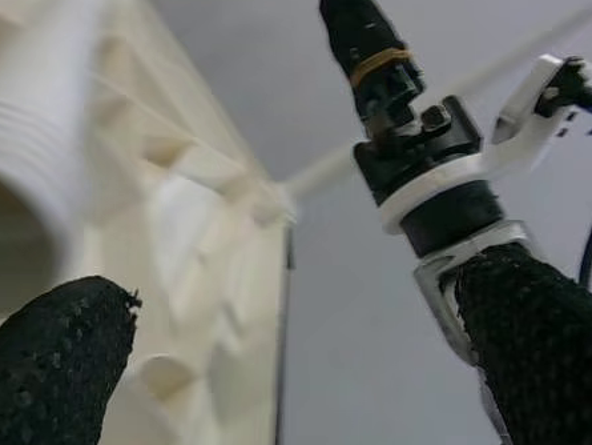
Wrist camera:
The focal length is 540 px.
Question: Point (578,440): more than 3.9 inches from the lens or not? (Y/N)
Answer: N

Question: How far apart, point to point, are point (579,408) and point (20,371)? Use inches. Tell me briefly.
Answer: Close to 2.7 inches.

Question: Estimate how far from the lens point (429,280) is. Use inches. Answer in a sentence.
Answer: I'd estimate 10.3 inches.

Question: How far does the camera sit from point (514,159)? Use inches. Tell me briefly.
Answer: Looks like 9.8 inches.

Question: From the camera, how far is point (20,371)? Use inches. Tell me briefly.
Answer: Roughly 2.5 inches.

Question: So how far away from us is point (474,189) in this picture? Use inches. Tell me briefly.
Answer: Around 10.0 inches.

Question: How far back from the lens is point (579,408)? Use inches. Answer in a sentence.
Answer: It's roughly 2.7 inches from the lens.

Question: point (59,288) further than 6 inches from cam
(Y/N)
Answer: N

